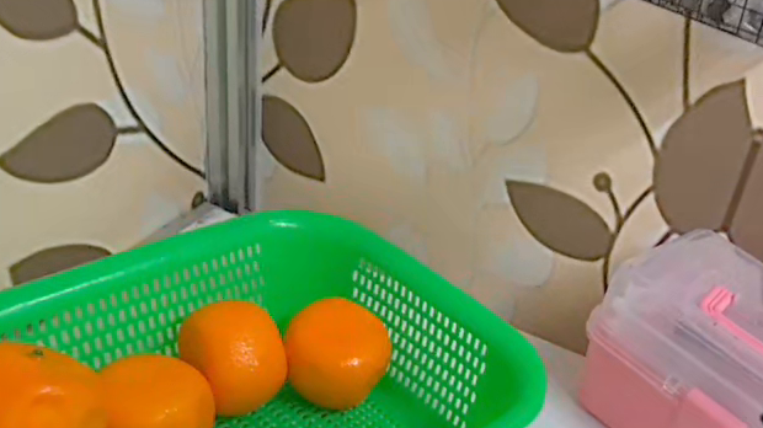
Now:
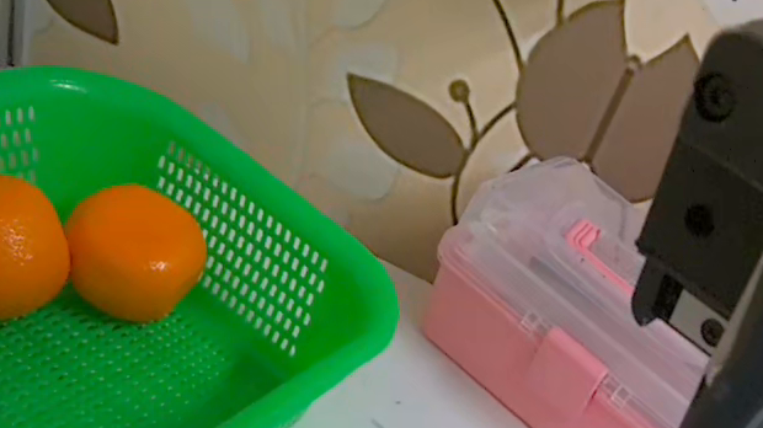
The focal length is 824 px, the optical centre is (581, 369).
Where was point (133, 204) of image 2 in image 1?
[334, 313]
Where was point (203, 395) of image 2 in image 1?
out of view
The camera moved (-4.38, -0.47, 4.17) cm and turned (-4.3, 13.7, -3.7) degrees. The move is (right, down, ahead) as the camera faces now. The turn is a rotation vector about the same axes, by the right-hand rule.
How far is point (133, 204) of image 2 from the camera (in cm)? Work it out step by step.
Match in image 1: (334, 313)
Lens distortion: small, but non-square pixels can throw off triangulation
Estimated depth: about 48.5 cm
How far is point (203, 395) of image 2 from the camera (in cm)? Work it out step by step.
Match in image 1: out of view, so can't triangulate
Estimated depth: about 49.9 cm
